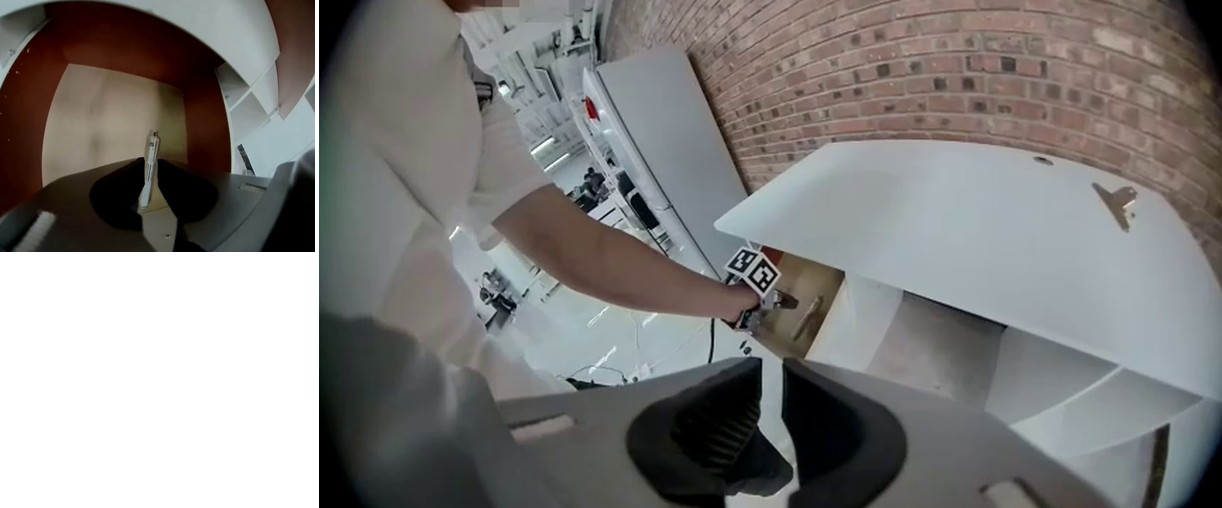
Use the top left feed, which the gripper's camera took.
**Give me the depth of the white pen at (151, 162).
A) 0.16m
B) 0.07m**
A) 0.16m

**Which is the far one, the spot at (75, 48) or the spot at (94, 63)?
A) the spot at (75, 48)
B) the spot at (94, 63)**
B) the spot at (94, 63)

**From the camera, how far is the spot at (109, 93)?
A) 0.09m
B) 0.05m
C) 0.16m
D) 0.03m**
C) 0.16m

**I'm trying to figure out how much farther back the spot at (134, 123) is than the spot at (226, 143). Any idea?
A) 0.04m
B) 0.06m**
A) 0.04m

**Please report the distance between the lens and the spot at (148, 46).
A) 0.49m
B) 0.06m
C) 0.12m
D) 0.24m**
C) 0.12m

